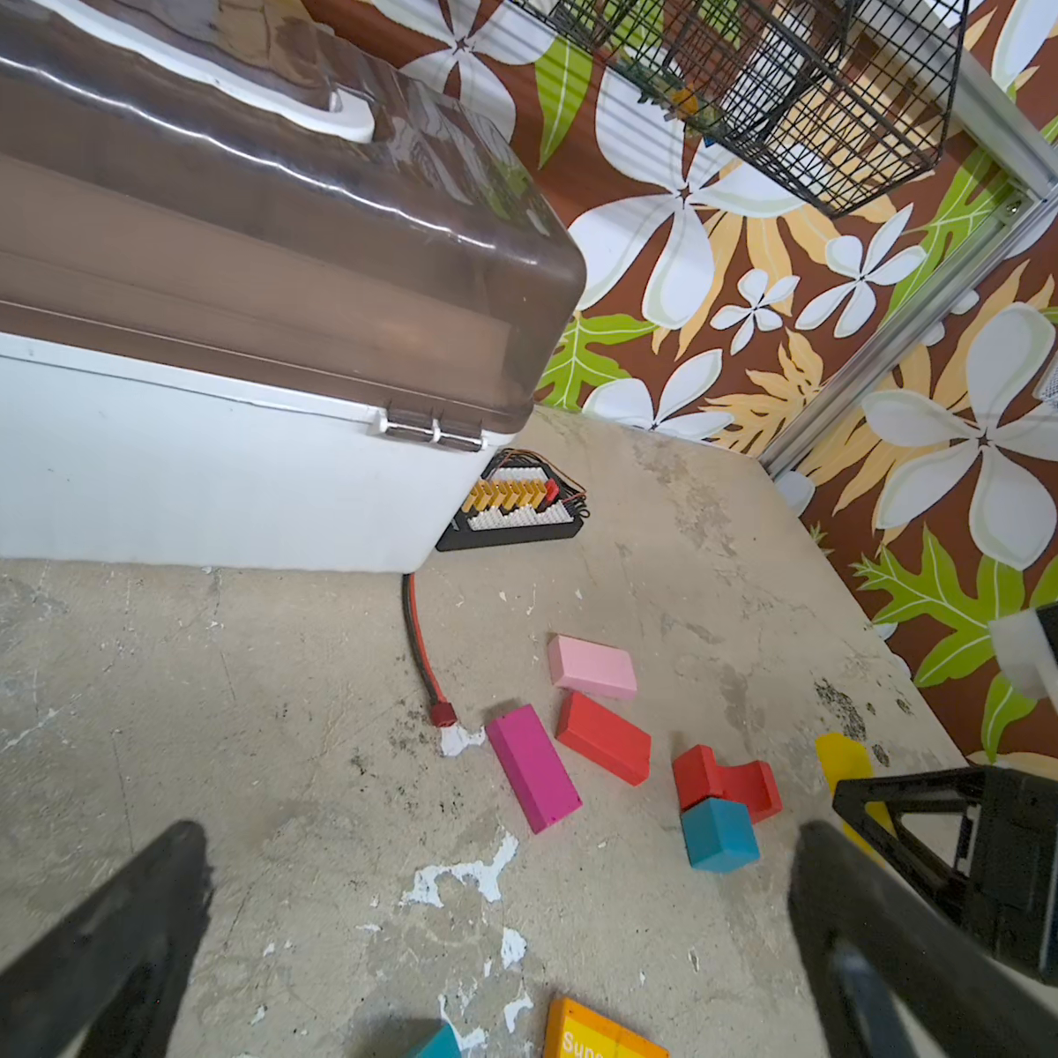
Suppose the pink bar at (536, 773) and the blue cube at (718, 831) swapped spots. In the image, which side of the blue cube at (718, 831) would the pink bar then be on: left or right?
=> Right
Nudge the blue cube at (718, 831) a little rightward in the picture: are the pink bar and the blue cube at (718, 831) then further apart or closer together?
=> Further apart
